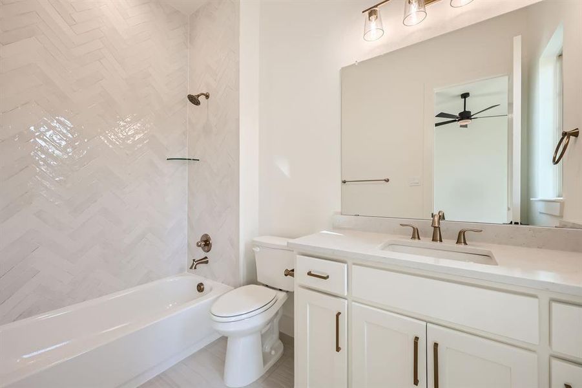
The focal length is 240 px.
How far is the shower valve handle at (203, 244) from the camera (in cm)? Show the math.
Opposite edges: (210, 236), (201, 249)
Real span ~ 14.3 cm
Span in pixels = sqrt((210 - 201)**2 + (249 - 236)**2) = 16 px
Depth = focal length * real span / span in pixels = 240 * 14.3 / 16 = 214.5 cm
